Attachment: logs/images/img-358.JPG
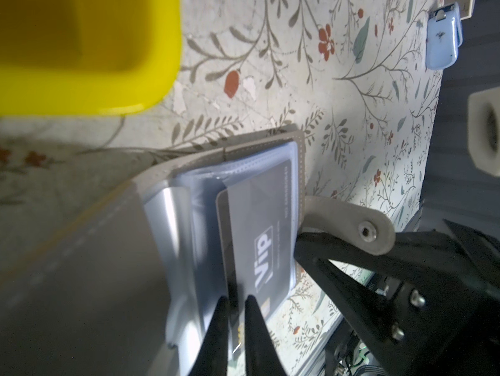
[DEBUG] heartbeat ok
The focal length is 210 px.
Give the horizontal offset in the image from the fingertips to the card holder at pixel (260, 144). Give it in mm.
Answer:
14 mm right
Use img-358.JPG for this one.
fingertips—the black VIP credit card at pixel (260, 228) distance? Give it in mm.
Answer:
36 mm
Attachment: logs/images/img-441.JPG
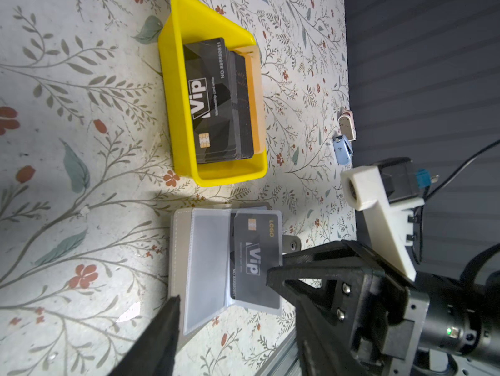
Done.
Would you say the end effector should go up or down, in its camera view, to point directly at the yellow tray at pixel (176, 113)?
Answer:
Up
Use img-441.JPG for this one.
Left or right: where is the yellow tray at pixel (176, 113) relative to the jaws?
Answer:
Left
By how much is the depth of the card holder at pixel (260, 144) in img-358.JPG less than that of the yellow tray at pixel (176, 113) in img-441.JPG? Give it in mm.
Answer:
55 mm
